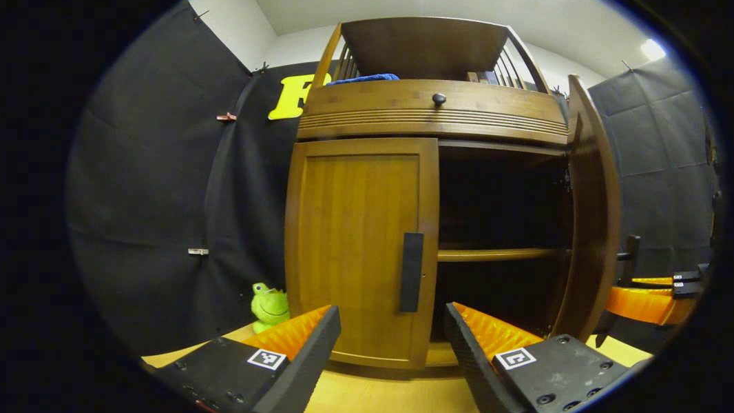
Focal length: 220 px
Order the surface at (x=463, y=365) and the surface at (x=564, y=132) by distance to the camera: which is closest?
surface at (x=463, y=365)
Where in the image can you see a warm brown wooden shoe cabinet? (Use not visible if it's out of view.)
(x=433, y=118)
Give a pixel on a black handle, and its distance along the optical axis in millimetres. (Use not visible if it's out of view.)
(x=411, y=272), 324 mm
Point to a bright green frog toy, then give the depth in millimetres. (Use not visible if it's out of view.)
(x=269, y=305), 499 mm
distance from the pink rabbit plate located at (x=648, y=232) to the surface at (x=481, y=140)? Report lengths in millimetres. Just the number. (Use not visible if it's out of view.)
not visible
